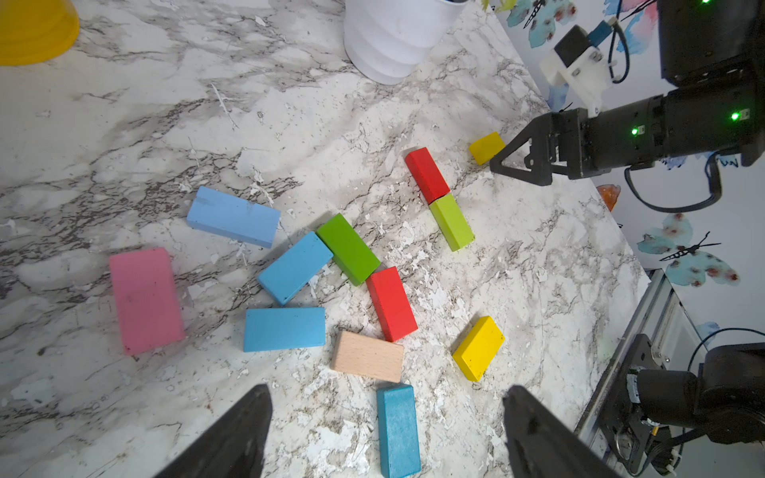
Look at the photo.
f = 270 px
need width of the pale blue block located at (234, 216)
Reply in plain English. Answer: The physical width of the pale blue block located at (234, 216) comes out to 3.0 cm.
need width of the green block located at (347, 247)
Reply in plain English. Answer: The physical width of the green block located at (347, 247) comes out to 3.2 cm.
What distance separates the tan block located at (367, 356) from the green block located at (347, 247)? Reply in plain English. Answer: The tan block located at (367, 356) and the green block located at (347, 247) sit about 8.9 cm from each other.
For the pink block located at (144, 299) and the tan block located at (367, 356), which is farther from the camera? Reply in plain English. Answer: Between the pink block located at (144, 299) and the tan block located at (367, 356), the more distant from the lens is the tan block.
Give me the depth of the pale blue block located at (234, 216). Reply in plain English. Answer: The pale blue block located at (234, 216) appears at a camera distance of 20.9 cm.
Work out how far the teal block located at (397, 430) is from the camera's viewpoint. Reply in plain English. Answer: Measured from the camera, the teal block located at (397, 430) is 21.9 cm away.
